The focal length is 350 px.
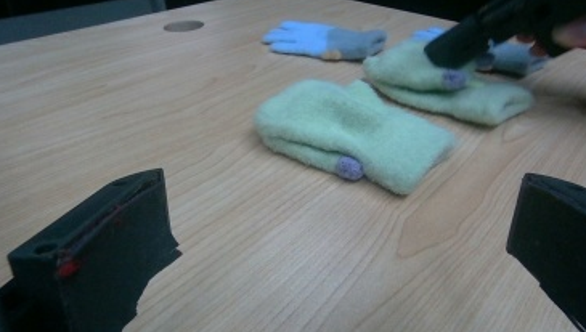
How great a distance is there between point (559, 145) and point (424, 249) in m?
0.14

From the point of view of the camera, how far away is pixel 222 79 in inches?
12.35

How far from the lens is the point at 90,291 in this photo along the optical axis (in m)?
0.06

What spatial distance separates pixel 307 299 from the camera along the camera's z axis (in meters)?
0.14

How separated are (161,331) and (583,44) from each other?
0.912ft

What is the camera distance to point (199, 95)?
288mm

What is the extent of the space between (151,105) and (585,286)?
280 millimetres

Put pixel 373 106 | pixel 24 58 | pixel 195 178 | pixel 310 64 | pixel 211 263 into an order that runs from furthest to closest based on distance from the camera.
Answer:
1. pixel 24 58
2. pixel 310 64
3. pixel 373 106
4. pixel 195 178
5. pixel 211 263

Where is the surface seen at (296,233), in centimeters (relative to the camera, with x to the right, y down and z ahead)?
(0.2, 3.2, 16.7)

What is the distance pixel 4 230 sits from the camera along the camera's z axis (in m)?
0.17

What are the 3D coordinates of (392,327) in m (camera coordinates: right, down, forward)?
(0.038, 0.061, 0.129)

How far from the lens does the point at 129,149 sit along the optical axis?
0.23m

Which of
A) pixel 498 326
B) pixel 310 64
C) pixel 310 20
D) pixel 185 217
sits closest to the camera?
pixel 498 326

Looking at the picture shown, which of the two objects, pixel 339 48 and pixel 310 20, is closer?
pixel 339 48

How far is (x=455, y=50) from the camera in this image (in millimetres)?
243

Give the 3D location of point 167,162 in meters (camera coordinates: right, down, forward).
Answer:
(-0.076, -0.002, 0.216)

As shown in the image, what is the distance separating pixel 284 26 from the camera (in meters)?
0.40

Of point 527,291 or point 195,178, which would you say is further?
point 195,178

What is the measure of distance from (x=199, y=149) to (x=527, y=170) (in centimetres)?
20.1

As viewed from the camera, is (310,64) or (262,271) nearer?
(262,271)

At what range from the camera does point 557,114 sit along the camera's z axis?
9.89 inches

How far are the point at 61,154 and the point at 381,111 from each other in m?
0.20
